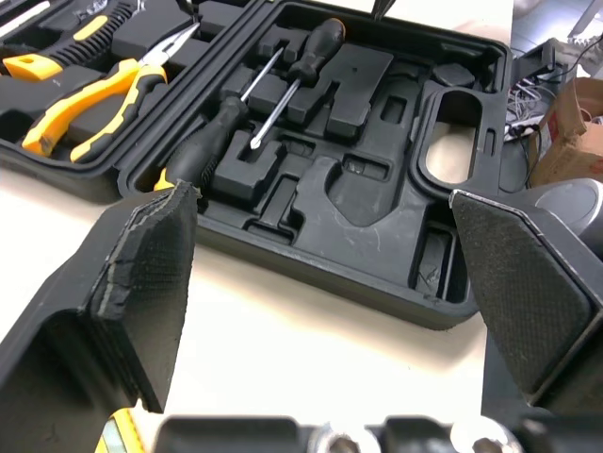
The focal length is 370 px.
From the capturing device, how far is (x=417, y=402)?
0.17m

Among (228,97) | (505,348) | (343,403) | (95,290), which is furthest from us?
(228,97)

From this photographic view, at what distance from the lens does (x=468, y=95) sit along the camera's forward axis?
0.24 meters

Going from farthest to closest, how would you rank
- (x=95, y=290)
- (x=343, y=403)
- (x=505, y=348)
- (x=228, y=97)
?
(x=228, y=97) > (x=343, y=403) > (x=505, y=348) > (x=95, y=290)

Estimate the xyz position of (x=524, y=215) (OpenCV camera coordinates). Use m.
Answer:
(0.044, -0.002, 0.073)

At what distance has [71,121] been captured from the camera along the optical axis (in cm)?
22.1

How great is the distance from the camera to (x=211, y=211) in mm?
208

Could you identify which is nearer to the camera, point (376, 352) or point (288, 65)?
point (376, 352)

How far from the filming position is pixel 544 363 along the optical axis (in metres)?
0.07

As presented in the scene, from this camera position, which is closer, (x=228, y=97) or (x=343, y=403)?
(x=343, y=403)

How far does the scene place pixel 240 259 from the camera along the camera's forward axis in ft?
0.69

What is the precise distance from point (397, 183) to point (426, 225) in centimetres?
3.3

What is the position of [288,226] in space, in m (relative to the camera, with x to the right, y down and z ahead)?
(-0.007, 0.001, 0.206)

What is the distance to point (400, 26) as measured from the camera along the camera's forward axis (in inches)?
10.75

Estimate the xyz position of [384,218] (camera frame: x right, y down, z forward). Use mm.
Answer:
(44, -3, 197)

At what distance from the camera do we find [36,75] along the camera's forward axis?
0.769 feet

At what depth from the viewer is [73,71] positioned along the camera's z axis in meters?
0.24

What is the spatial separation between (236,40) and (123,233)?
0.24 meters

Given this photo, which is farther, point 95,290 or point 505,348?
point 505,348

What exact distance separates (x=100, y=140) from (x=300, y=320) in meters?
0.15

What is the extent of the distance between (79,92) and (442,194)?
0.22 meters

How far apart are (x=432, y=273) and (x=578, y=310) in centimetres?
14.0

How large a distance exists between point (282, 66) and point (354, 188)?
0.11 metres
